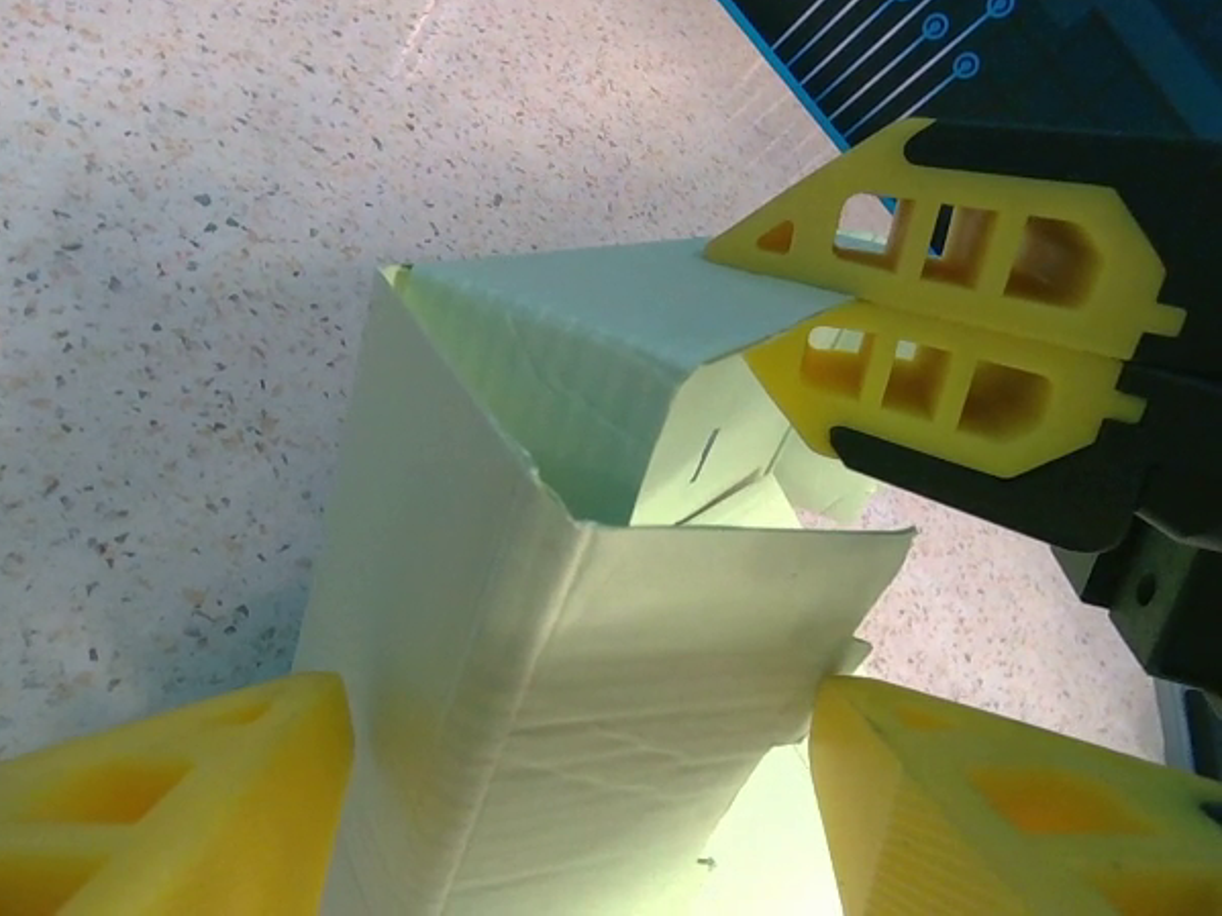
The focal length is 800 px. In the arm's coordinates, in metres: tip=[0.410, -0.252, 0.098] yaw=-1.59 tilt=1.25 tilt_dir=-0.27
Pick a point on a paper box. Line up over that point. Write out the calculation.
Paper box: pixel (576, 615)
Spot straight below the gripper: (579, 717)
Gap right in the image ≈ -0.018 m
Gap up in the image ≈ 0.000 m
Image right, in the arm's axes = (cos(yaw), sin(yaw)) = (cos(-1.59), sin(-1.59)) = (-0.019, -1.000)
Image up, in the arm's axes = (-sin(yaw), cos(yaw)) = (1.000, -0.019)
Move = gap right × image right + gap up × image up = -0.018 × (-0.019, -1.000) + 0.000 × (1.000, -0.019) = (0.000, 0.018) m
Goal = tip + move = (0.410, -0.252) + (0.000, 0.018) = (0.410, -0.234) m
Length of the move = √(0.000² + 0.018²) = 0.018 m
Lined up to begin with (within 0.02 m)? 0.018 < 0.02, so yes
